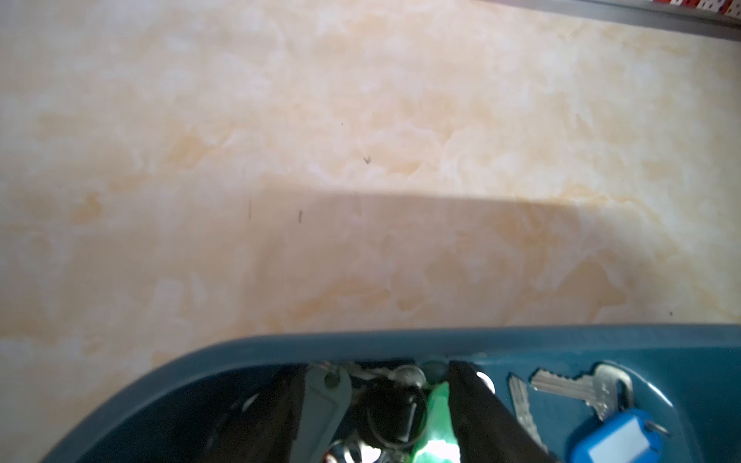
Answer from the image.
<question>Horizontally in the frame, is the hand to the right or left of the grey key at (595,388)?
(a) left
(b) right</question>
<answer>(a)</answer>
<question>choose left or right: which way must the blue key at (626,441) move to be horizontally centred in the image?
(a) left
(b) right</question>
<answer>(a)</answer>
